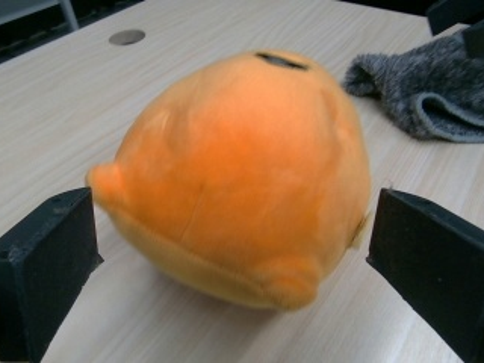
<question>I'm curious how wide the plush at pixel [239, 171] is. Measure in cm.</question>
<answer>10.9 cm, roughly.</answer>
